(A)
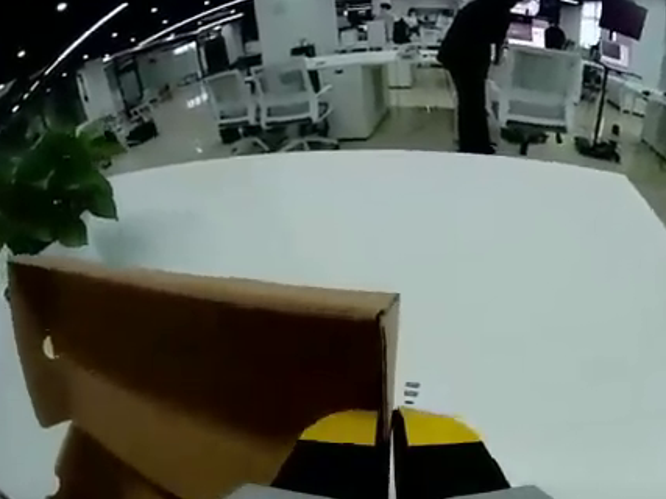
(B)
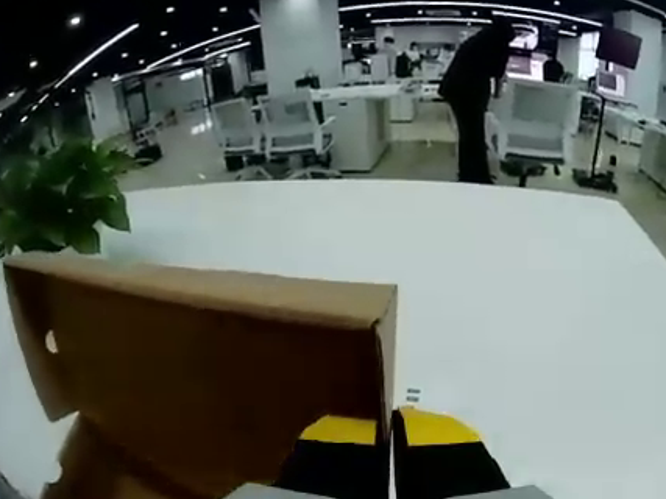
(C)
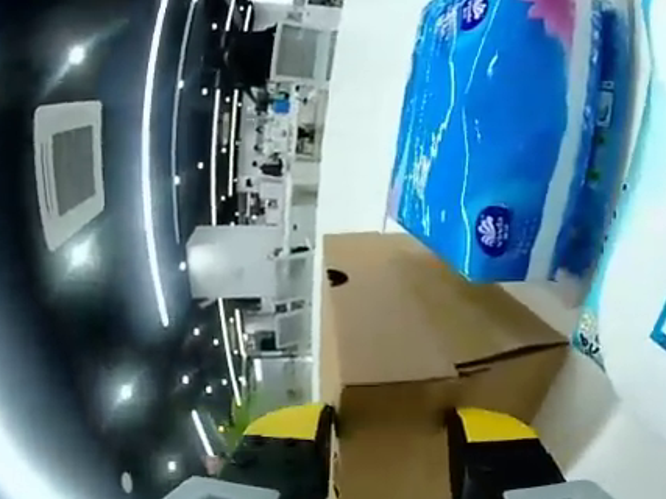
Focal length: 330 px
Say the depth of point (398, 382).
4in
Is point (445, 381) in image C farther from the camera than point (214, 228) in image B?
Nope
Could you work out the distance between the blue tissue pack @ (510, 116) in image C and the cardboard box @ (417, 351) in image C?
4in
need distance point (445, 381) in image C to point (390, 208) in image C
4in
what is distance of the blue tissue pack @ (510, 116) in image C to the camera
4in
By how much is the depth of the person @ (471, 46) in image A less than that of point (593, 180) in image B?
21in
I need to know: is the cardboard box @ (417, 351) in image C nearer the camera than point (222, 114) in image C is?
Yep
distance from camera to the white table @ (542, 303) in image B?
15in
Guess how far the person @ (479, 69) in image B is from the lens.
79in
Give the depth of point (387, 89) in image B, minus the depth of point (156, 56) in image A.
-74in
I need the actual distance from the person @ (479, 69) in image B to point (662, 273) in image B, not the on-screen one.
86in
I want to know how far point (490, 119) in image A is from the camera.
80in
